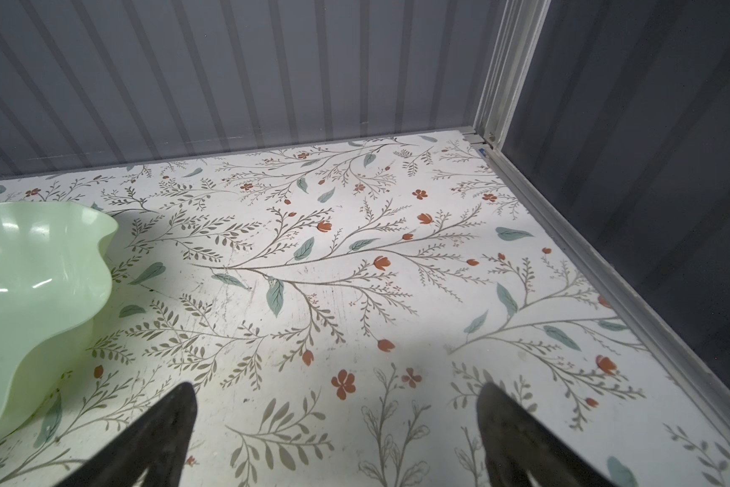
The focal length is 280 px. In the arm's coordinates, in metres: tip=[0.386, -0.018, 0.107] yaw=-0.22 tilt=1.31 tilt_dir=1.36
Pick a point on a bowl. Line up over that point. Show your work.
Bowl: pixel (28, 268)
Going straight down, the gripper lands at: (344, 471)
Gap right in the picture ≈ -0.272 m
Gap up in the picture ≈ 0.135 m
Picture right, in the arm's axes = (cos(yaw), sin(yaw)) = (cos(-0.22), sin(-0.22)) = (0.976, -0.218)
Picture up, in the arm's axes = (-sin(yaw), cos(yaw)) = (0.218, 0.976)
Move = gap right × picture right + gap up × picture up = -0.272 × (0.976, -0.218) + 0.135 × (0.218, 0.976) = (-0.236, 0.191) m
New position = tip + move = (0.386, -0.018) + (-0.236, 0.191) = (0.150, 0.173) m
Distance to move = √((-0.236)² + 0.191²) = 0.304 m
Lined up before the move (within 0.02 m)? 0.304 ≥ 0.02, so no
